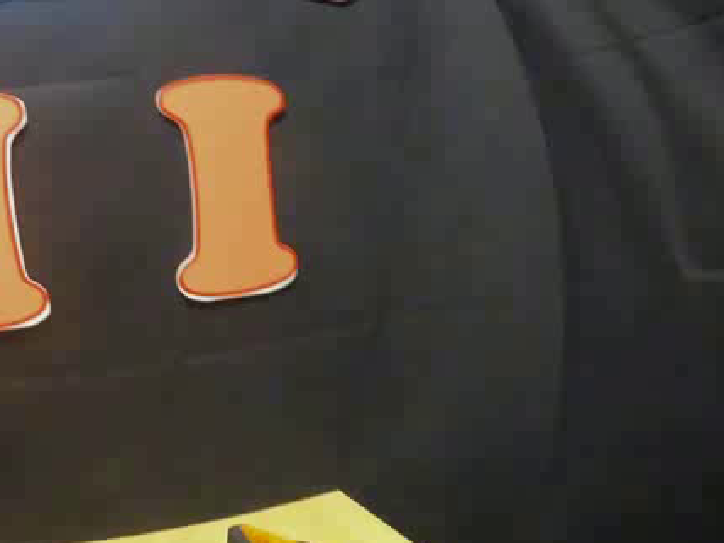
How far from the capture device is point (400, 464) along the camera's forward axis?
856mm

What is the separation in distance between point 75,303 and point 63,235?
0.092m

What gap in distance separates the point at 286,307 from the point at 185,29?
1.373 feet

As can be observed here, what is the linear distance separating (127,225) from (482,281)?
524 millimetres

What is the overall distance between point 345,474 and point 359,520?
0.122m

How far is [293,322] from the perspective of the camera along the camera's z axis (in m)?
0.717

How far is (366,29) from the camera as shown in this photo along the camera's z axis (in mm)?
743

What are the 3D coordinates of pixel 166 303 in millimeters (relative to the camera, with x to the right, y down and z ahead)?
(-232, 44, 616)

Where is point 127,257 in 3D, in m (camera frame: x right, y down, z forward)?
(-0.268, -0.019, 0.583)

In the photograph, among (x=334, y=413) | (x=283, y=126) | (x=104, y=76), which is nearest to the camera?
(x=104, y=76)

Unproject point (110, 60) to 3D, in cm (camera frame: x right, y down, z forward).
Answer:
(-26.5, -28.8, 54.6)

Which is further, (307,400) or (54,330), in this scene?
(307,400)

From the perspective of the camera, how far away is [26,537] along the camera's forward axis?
0.554m

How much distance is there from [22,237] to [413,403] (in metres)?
0.632

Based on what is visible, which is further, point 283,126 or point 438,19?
point 438,19

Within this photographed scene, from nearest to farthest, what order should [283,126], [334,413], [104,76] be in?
[104,76] → [283,126] → [334,413]

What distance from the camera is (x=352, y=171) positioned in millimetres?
741

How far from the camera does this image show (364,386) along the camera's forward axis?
80.0 cm

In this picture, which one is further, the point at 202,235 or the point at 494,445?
the point at 494,445

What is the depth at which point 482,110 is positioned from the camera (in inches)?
31.33

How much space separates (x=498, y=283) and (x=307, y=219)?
1.050 feet

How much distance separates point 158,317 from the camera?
0.613 meters

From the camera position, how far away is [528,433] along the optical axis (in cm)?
82.9
